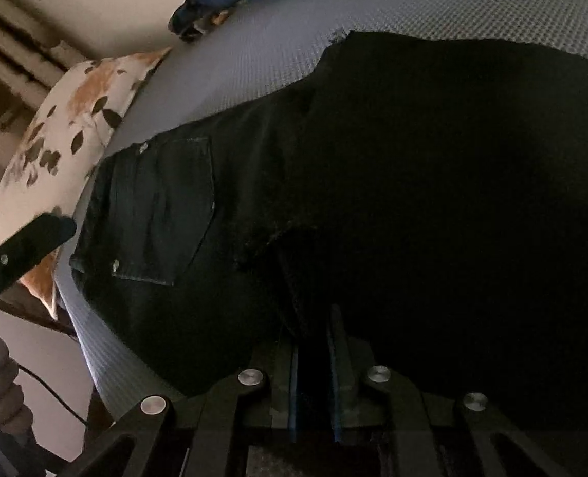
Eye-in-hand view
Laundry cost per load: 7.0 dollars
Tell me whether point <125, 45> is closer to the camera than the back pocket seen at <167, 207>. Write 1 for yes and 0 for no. 0
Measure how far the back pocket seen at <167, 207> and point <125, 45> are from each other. Approximately 34.3in
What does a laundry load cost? A laundry load costs 7.0 dollars.
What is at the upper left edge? A cushion with a leafy print
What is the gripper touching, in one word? Fabric
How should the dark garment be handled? Pinch a fold and lift gently
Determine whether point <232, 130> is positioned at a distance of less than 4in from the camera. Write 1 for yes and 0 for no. 0
